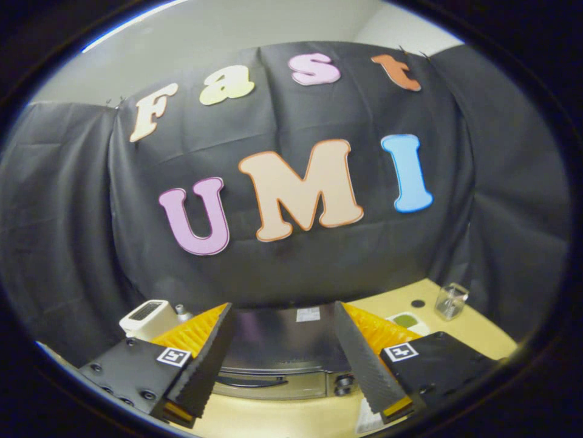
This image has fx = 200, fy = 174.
* **depth to the toaster oven at (280, 350):** 269 mm.
* **depth at the spot at pixel (368, 101):** 576 mm.
